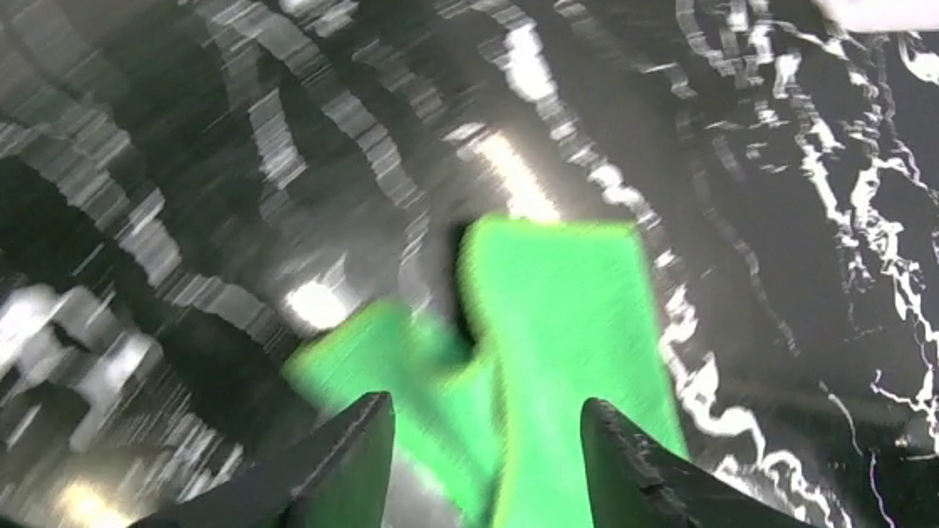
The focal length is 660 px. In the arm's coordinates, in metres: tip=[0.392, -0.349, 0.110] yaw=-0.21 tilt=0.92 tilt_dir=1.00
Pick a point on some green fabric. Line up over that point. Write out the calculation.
Green fabric: at (557, 305)
Where the gripper would land: (383, 380)
Offset right in the picture ~ 0.069 m
Offset up in the picture ~ 0.027 m
Picture right, in the arm's axes = (cos(yaw), sin(yaw)) = (cos(-0.21), sin(-0.21)) = (0.978, -0.208)
Picture up, in the arm's axes = (-sin(yaw), cos(yaw)) = (0.208, 0.978)
Move = offset right * picture right + offset up * picture up = 0.069 * (0.978, -0.208) + 0.027 * (0.208, 0.978) = (0.073, 0.012) m
Goal = tip + move = (0.392, -0.349) + (0.073, 0.012) = (0.465, -0.337) m
Distance to move = sqrt(0.073**2 + 0.012**2) = 0.074 m
Already lined up (within 0.02 m)? 0.074 >= 0.02, so no
